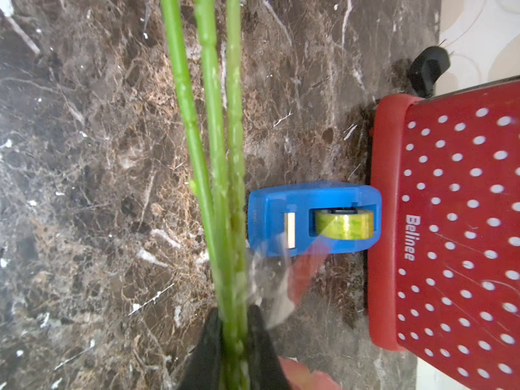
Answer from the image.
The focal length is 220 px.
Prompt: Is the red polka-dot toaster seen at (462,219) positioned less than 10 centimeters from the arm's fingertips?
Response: nope

